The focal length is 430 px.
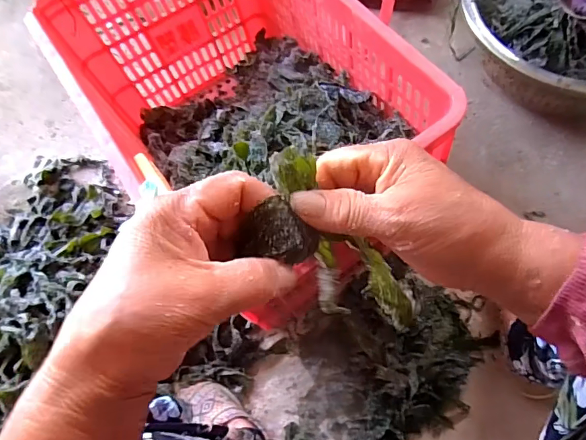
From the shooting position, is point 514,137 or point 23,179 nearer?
point 514,137

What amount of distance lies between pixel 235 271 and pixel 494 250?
0.394ft

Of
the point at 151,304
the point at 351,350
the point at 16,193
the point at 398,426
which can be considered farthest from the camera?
the point at 16,193

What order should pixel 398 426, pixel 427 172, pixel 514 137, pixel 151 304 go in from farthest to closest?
pixel 514 137, pixel 398 426, pixel 427 172, pixel 151 304

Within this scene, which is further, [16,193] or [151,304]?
[16,193]

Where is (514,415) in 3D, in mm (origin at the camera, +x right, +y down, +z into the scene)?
(312, 274, 575)

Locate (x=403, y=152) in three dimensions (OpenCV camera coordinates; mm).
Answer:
(57, -34, 215)

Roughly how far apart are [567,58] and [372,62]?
37.3 cm

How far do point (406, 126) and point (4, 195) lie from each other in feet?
2.508

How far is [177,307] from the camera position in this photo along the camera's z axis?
179mm

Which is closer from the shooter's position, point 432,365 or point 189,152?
point 432,365

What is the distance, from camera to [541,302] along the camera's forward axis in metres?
0.198

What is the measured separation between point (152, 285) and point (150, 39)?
69.9 cm

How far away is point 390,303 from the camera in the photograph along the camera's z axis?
320 mm

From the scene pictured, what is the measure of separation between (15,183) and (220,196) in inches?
33.21

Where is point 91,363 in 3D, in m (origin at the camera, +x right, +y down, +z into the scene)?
(-0.075, 0.054, 0.177)

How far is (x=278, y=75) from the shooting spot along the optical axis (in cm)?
70.8

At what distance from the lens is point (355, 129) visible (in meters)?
0.567

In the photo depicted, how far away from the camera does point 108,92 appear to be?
797 mm

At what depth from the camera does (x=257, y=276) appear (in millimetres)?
197

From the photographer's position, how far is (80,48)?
2.372ft

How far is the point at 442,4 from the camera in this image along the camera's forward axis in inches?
35.21

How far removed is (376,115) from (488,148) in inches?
11.69
